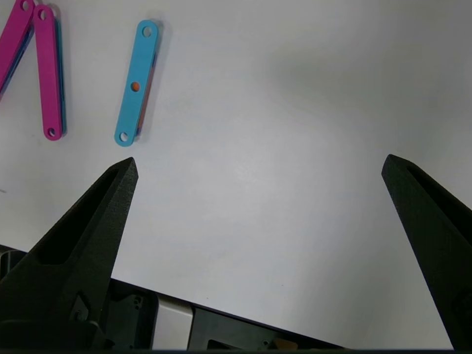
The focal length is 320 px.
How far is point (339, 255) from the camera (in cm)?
31.7
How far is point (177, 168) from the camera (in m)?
0.33
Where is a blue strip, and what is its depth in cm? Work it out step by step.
Position in the image: (144, 47)
Opposite edges: (124, 146), (150, 21)
Size in pixels = √((150 - 124)² + (146 - 21)²) = 128 px
Actual size ≈ 11.7 cm
Distance = focal length × actual size / size in pixels = 320 × 11.7 / 128 = 29.2 cm
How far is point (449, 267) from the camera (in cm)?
8.8
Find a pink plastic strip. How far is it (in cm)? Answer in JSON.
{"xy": [17, 25], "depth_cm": 31.1}
